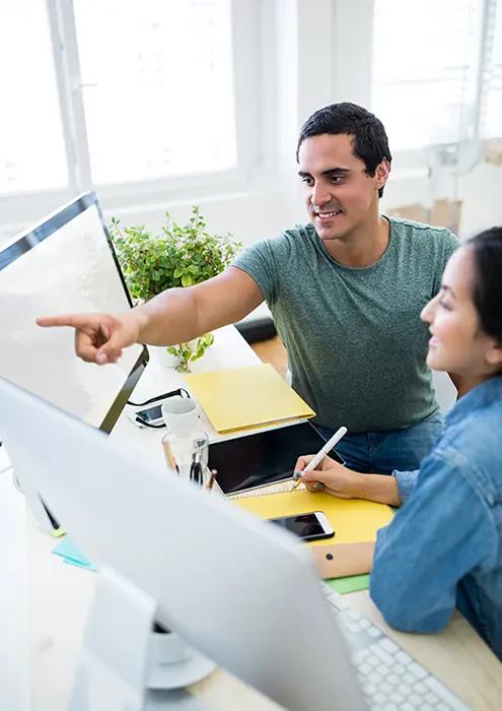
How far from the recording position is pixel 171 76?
3.07 metres

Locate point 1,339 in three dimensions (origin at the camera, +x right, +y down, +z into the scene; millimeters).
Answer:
(-362, -23, 1001)

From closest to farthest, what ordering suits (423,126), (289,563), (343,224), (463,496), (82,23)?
(289,563)
(463,496)
(343,224)
(82,23)
(423,126)

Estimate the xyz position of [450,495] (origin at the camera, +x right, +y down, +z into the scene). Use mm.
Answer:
(230, 160, 792)

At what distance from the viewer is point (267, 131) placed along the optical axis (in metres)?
3.38

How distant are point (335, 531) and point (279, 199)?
257cm

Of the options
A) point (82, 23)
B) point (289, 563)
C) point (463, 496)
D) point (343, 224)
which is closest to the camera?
point (289, 563)

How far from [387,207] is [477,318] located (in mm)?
2745

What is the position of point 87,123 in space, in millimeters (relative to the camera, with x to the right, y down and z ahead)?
(-707, -1003, 2984)

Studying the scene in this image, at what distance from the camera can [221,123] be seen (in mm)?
3299

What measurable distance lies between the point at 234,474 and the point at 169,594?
24.2 inches

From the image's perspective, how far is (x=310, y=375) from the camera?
167 centimetres

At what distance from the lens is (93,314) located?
1.11 meters

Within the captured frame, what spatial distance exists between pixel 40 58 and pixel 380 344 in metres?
2.05

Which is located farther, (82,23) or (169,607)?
(82,23)

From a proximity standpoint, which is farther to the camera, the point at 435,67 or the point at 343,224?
the point at 435,67

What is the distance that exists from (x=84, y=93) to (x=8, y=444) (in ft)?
8.31

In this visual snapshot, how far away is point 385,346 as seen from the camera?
161 centimetres

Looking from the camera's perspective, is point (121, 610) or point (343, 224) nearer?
point (121, 610)

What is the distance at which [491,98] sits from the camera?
3.31 m

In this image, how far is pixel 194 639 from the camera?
662 millimetres

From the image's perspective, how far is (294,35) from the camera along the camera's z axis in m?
3.00

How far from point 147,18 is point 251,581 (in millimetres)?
2926
